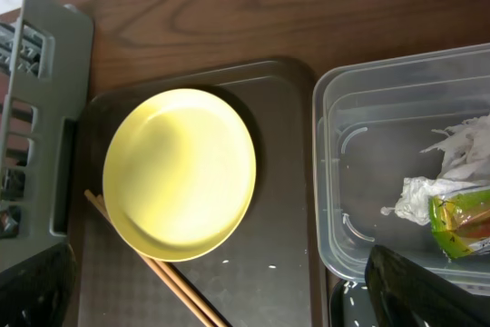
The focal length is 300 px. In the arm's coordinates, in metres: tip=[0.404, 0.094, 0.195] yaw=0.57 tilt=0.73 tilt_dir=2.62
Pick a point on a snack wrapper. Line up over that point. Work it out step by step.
Snack wrapper: pixel (468, 212)
Spot straight below the gripper: (298, 240)
Error right in the picture ~ 0.125 m
Error up in the picture ~ 0.024 m
Picture right, in the arm's axes = (cos(yaw), sin(yaw)) = (cos(0.57), sin(0.57)) = (0.842, 0.540)
Picture up, in the arm's axes = (-sin(yaw), cos(yaw)) = (-0.540, 0.842)
Move = error right * picture right + error up * picture up = 0.125 * (0.842, 0.540) + 0.024 * (-0.540, 0.842) = (0.092, 0.088) m
Target = tip + move = (0.404, 0.094) + (0.092, 0.088) = (0.496, 0.182) m
Length of the move = sqrt(0.092**2 + 0.088**2) = 0.127 m
Lined up to begin with (within 0.02 m)? 0.127 >= 0.02, so no
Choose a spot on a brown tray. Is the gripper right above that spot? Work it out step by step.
Brown tray: pixel (259, 294)
Spot straight below the gripper: (298, 240)
Error right in the picture ~ -0.038 m
Error up in the picture ~ -0.052 m
Picture right, in the arm's axes = (cos(yaw), sin(yaw)) = (cos(0.57), sin(0.57)) = (0.842, 0.540)
Picture up, in the arm's axes = (-sin(yaw), cos(yaw)) = (-0.540, 0.842)
Move = error right * picture right + error up * picture up = -0.038 * (0.842, 0.540) + (-0.052) * (-0.540, 0.842) = (-0.004, -0.064) m
Target = tip + move = (0.404, 0.094) + (-0.004, -0.064) = (0.400, 0.030) m
Length of the move = sqrt((-0.004)**2 + (-0.064)**2) = 0.064 m
Lined up (within 0.02 m)? 0.064 >= 0.02, so no
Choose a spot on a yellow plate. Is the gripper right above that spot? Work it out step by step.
Yellow plate: pixel (180, 171)
Spot straight below the gripper: (298, 240)
Error right in the picture ~ -0.125 m
Error up in the picture ~ 0.072 m
Picture right, in the arm's axes = (cos(yaw), sin(yaw)) = (cos(0.57), sin(0.57)) = (0.842, 0.540)
Picture up, in the arm's axes = (-sin(yaw), cos(yaw)) = (-0.540, 0.842)
Move = error right * picture right + error up * picture up = -0.125 * (0.842, 0.540) + 0.072 * (-0.540, 0.842) = (-0.144, -0.007) m
Target = tip + move = (0.404, 0.094) + (-0.144, -0.007) = (0.260, 0.087) m
Length of the move = sqrt((-0.144)**2 + (-0.007)**2) = 0.144 m
Lined up (within 0.02 m)? 0.144 >= 0.02, so no
